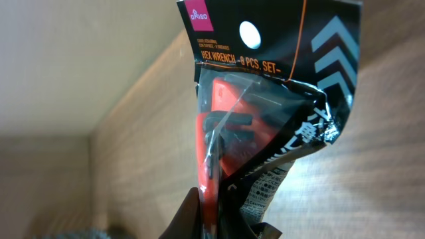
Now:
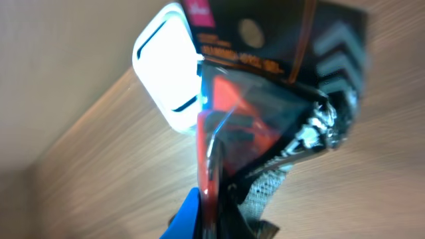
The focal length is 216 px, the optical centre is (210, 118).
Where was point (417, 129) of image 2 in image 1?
out of view
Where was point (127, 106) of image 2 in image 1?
[176, 76]
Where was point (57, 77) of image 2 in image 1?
[108, 38]
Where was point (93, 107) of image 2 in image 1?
[143, 77]
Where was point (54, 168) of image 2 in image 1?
[108, 136]
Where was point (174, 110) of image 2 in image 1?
hidden
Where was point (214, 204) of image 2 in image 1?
on the gripper
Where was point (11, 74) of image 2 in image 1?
[65, 30]
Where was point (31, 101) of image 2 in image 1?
[86, 64]
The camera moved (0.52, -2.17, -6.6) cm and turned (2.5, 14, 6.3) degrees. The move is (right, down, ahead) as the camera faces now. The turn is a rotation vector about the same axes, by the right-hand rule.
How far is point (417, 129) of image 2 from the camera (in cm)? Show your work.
Same point in image 1: out of view, so can't triangulate
Estimated depth ≈ 17.4 cm
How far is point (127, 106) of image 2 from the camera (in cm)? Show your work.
Same point in image 1: (176, 76)
Lens distortion: small
Without the rotation = (176, 76) rotated by (-2.5, -14, -6.3) degrees = (115, 90)
Disparity in y = 90 - 106 = -16 px
Pixels from centre = 90 - 118 = -28 px
Depth = (focal length × move down - pixels from centre × move ahead) / disparity = (216 × (-2.17) - (-28) × (-6.6)) / (-16) = (-468.72 - 184.8) / (-16) = -653.52 / (-16) = 40.8 cm
